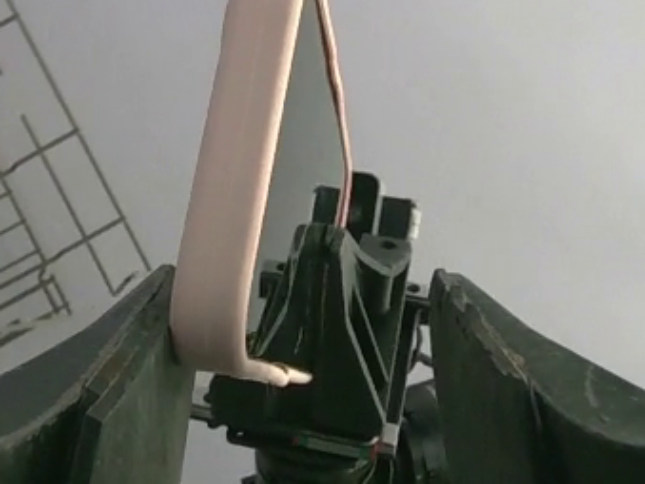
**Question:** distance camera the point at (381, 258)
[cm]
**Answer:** 30.8 centimeters.

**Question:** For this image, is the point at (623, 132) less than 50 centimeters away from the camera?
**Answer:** No.

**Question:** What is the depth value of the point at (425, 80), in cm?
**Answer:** 79.0 centimeters.

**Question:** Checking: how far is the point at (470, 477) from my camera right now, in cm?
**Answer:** 11.7 centimeters.

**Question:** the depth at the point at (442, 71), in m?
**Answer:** 0.791 meters.

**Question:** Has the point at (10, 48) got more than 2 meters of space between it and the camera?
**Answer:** No.

